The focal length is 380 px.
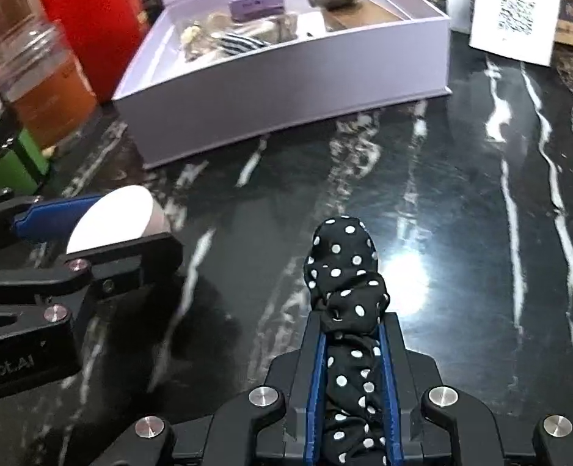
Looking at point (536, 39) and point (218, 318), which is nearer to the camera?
point (218, 318)

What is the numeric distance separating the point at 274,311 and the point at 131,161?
0.577ft

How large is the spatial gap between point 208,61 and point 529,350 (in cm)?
35.7

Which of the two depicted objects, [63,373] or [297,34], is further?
[297,34]

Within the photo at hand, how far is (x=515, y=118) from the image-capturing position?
0.672ft

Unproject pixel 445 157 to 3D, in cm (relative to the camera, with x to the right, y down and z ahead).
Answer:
(8.9, -4.3, 19.6)

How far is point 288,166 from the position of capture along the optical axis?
21.9cm

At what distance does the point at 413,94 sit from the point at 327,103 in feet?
0.195

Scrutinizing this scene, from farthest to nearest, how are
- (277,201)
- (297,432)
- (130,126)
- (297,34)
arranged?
(297,34) → (130,126) → (277,201) → (297,432)

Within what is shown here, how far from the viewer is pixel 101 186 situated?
257 mm

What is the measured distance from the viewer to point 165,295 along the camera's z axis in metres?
0.182

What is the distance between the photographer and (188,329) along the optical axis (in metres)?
0.167

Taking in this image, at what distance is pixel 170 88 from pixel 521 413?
0.800 ft

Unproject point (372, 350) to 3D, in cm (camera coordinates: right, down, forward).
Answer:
(2.4, 3.5, 10.4)

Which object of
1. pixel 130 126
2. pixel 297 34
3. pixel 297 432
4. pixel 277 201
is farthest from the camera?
pixel 297 34

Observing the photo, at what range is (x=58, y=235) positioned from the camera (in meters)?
0.158

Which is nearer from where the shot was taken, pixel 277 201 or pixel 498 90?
pixel 277 201

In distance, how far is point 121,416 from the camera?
0.146 meters

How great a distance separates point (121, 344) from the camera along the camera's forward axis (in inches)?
6.68

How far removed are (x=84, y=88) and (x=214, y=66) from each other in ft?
0.597

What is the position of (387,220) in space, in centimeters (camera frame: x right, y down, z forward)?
(4.9, -0.6, 17.8)

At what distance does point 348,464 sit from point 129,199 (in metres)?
0.133

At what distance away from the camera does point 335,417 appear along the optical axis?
9.5cm
